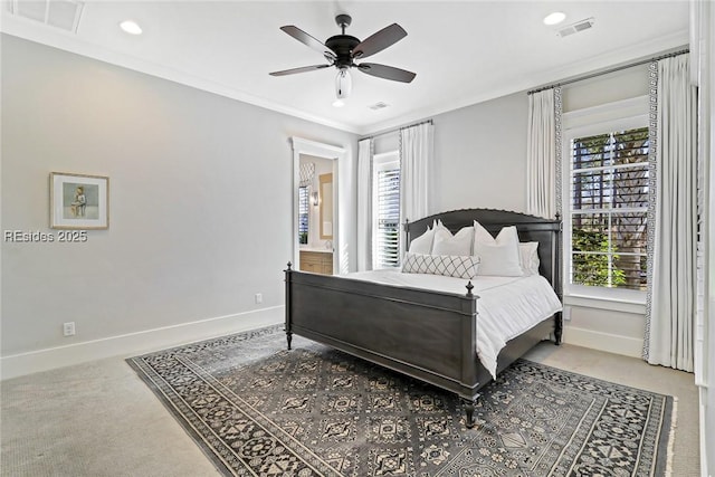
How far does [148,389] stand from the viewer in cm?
269

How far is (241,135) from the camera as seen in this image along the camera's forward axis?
446 centimetres

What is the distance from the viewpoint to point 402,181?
521 cm

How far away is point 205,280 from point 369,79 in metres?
3.00

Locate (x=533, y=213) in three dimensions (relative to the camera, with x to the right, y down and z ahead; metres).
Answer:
(1.96, -0.27, 3.90)

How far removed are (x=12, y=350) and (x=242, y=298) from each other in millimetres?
2100

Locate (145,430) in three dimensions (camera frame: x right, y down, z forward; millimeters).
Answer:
(-1299, 1179, 2146)

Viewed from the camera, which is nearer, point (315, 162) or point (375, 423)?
point (375, 423)

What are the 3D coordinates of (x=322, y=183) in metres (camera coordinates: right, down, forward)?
(-0.71, -1.10, 7.02)

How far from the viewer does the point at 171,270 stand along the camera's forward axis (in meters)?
3.85

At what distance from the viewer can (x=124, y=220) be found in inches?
139

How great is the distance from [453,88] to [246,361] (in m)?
3.82

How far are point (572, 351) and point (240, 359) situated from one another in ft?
10.7

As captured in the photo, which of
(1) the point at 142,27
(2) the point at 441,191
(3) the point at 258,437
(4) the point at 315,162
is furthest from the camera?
(4) the point at 315,162

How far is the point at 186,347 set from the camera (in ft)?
11.8

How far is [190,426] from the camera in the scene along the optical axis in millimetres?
2184

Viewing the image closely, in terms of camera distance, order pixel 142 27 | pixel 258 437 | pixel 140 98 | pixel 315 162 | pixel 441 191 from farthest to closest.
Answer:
pixel 315 162, pixel 441 191, pixel 140 98, pixel 142 27, pixel 258 437

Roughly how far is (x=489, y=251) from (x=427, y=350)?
1.65 meters

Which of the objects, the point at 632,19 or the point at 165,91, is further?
the point at 165,91

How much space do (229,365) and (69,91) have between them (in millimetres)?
2908

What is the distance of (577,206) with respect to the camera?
3.75 m

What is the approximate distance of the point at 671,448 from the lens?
1946mm

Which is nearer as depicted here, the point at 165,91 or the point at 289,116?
the point at 165,91
